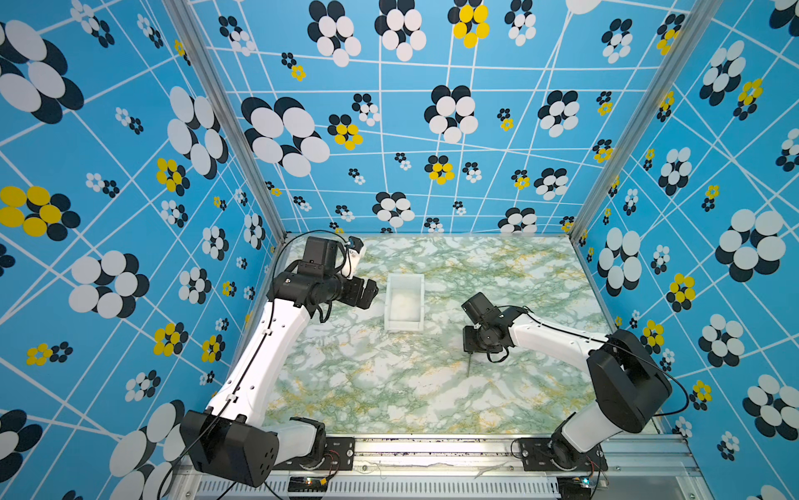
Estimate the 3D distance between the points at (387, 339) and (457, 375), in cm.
23.4
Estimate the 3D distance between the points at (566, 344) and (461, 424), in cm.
41.2
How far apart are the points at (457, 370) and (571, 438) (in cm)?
32.7
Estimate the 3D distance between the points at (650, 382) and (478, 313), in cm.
34.0
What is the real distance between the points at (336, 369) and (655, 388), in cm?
73.1
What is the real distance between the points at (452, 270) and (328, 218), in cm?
52.9
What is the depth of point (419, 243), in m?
1.201
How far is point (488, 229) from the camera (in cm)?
125.3
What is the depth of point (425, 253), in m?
1.170
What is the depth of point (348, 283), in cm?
67.0
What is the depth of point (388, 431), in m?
0.787
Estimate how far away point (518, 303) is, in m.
1.033
